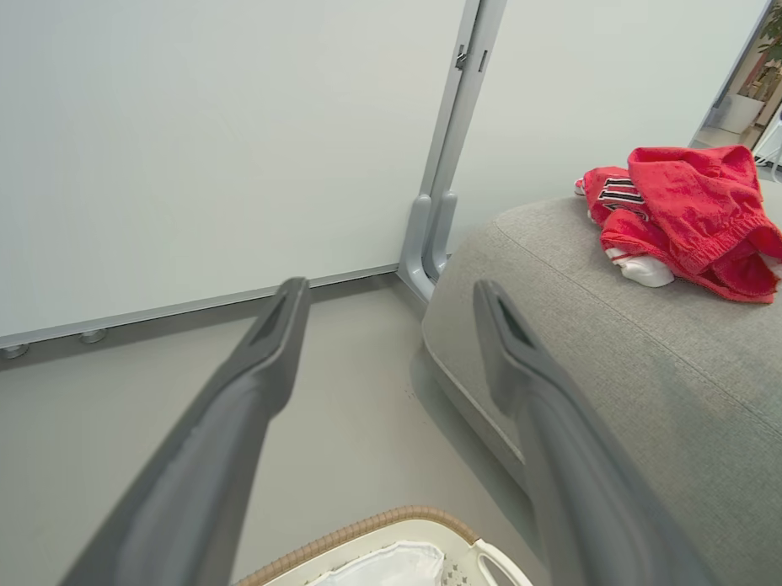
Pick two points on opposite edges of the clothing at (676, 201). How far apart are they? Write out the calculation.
True size ≈ 18.9 cm
Edge pixels: (648, 147), (727, 299)
Size in the image = sqrt((727 - 648)^2 + (299 - 147)^2) = 171 px
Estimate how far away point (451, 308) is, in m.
0.587
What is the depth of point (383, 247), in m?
0.859
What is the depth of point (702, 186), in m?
0.392
